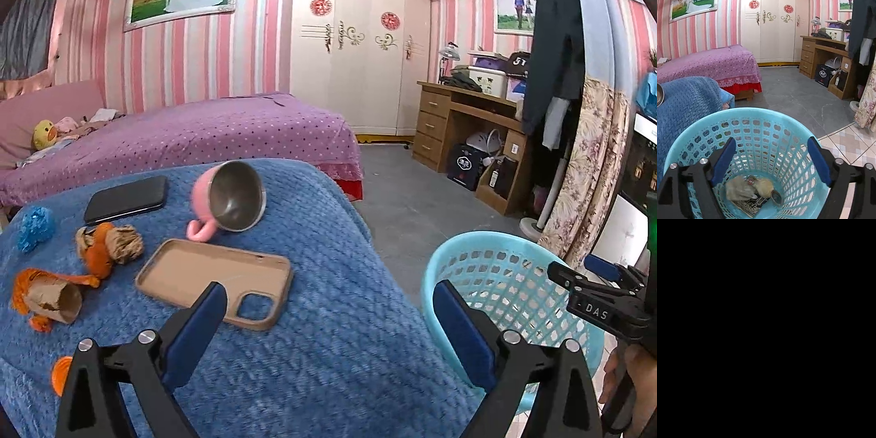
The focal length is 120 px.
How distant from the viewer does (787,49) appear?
2340mm

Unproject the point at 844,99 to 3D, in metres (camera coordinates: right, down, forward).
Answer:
(1.048, -0.133, 1.299)

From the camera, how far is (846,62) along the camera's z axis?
1.083m

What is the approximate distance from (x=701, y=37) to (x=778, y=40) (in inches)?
74.25

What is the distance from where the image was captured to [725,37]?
2.312m

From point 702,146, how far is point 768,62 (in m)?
2.458

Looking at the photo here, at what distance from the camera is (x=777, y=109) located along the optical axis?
3.678ft

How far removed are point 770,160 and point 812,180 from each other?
0.542 feet

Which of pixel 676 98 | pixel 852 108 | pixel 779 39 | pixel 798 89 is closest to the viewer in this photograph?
pixel 676 98

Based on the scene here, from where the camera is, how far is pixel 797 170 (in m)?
0.207

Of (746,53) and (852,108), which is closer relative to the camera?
(746,53)

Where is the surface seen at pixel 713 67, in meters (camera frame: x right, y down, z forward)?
(-0.462, -0.362, 0.880)

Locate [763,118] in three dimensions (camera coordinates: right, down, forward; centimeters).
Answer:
(-0.6, 1.9, 23.9)

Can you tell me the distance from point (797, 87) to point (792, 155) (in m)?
1.454

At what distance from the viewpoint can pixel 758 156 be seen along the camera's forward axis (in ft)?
0.989

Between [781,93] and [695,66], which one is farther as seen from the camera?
[781,93]

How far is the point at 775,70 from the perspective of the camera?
7.304 ft

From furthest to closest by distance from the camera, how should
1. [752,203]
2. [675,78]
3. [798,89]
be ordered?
1. [798,89]
2. [675,78]
3. [752,203]

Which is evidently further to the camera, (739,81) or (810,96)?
(810,96)

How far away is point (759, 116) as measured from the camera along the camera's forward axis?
239mm

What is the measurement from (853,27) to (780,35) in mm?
1711

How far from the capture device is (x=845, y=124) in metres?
0.910

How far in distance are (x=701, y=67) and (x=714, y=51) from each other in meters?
0.816
